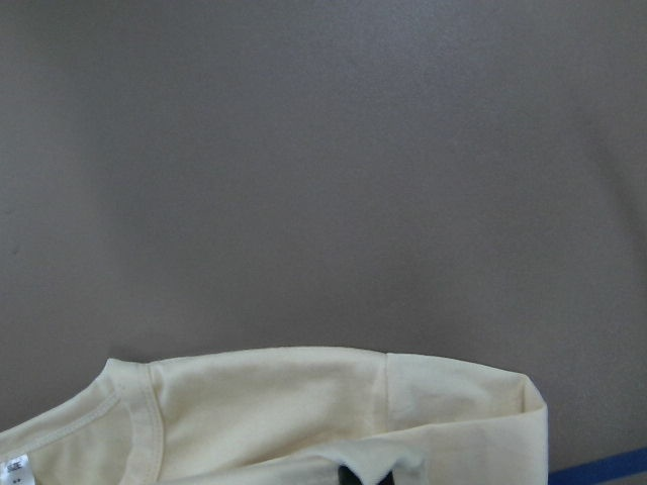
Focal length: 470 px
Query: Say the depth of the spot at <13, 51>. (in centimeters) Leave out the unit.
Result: 24.3
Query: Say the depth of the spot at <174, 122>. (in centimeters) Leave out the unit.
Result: 23.0
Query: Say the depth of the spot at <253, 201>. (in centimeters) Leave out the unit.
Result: 22.4
